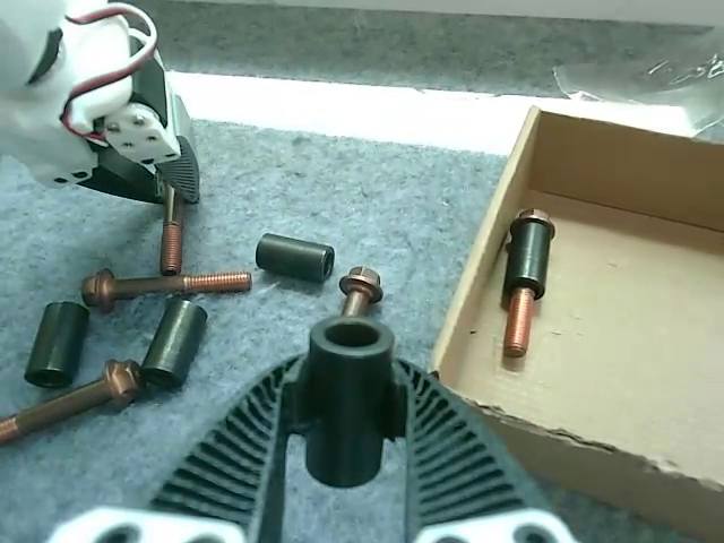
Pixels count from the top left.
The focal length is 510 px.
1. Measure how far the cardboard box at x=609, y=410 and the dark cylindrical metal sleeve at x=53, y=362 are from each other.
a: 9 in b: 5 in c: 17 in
a
